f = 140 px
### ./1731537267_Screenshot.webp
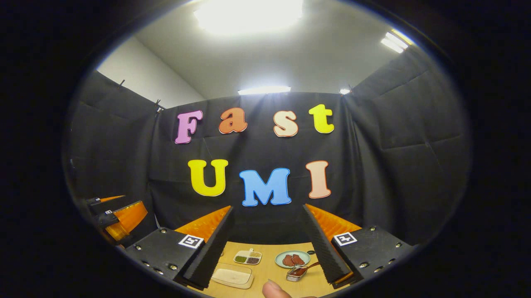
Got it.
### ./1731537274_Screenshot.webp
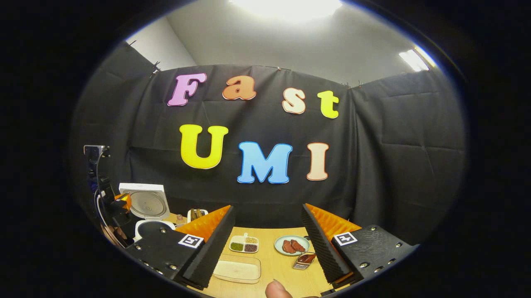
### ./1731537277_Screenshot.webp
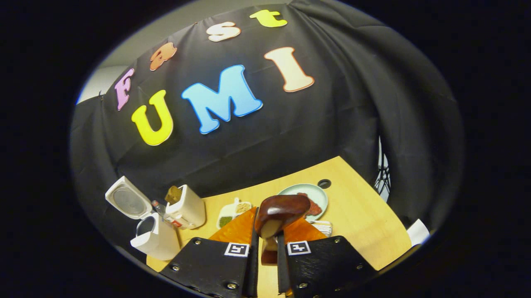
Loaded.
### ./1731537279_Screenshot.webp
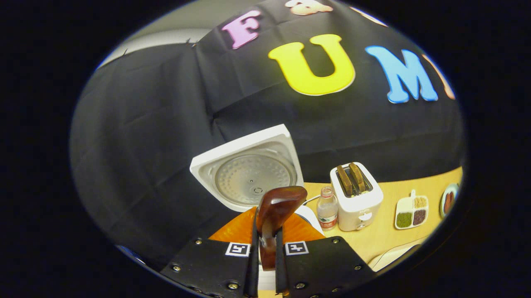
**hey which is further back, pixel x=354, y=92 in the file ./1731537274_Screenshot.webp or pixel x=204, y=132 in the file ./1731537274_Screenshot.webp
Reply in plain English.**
Pixel x=354, y=92 in the file ./1731537274_Screenshot.webp lies farther out.

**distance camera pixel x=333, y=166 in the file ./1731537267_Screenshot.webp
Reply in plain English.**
Depth: 891 millimeters.

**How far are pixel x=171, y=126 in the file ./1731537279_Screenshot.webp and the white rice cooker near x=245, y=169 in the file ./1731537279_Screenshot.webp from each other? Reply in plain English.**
750 millimeters

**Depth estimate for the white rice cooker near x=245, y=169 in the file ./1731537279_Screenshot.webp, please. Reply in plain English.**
284 millimeters, roughly.

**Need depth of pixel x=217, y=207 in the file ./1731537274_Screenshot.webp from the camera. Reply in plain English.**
Its depth is about 801 millimeters.

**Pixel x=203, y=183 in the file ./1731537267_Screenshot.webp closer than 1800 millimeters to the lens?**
yes

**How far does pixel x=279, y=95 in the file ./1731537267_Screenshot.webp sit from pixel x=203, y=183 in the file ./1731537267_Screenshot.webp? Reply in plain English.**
Just about 1012 millimeters.

